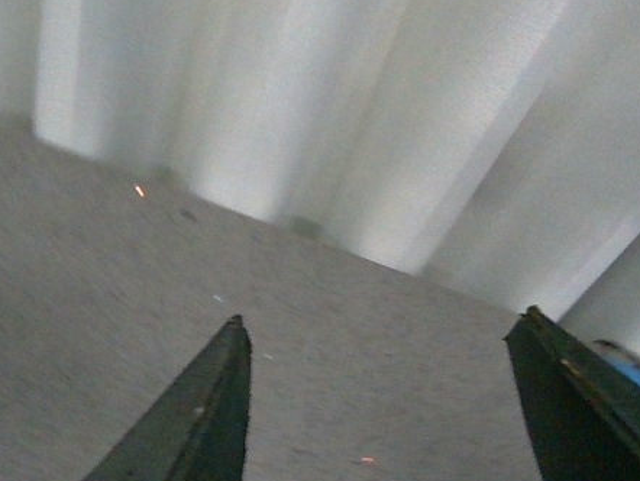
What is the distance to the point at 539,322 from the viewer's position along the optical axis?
0.094 metres

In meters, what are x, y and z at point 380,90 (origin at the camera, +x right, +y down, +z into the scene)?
(0.047, -0.117, 0.443)

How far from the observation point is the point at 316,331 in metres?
0.436

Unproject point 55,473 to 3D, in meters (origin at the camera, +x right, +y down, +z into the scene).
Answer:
(-0.134, 0.117, 0.298)

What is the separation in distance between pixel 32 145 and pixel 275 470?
1.060 ft

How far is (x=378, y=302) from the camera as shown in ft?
1.601

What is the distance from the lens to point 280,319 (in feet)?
1.414

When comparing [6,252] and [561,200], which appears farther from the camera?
[561,200]

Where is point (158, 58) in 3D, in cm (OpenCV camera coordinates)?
(-12.7, -14.3, 44.6)

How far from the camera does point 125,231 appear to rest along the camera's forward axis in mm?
438

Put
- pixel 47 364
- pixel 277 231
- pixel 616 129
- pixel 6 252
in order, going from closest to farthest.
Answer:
pixel 47 364 < pixel 6 252 < pixel 616 129 < pixel 277 231

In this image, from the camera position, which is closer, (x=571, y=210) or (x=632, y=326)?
(x=571, y=210)

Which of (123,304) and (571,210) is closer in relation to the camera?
(123,304)

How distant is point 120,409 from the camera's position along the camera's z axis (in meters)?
0.335

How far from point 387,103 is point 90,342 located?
27.0 centimetres

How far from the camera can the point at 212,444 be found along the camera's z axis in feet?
0.262

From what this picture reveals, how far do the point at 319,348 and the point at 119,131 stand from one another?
0.248m

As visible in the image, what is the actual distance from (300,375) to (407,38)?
252 millimetres

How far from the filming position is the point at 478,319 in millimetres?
523

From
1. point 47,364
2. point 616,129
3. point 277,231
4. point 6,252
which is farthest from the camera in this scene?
point 277,231

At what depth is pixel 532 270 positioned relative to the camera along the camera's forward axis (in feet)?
1.707

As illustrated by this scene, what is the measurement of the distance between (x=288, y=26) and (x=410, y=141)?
12.6 cm

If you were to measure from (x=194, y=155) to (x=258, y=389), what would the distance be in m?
0.201
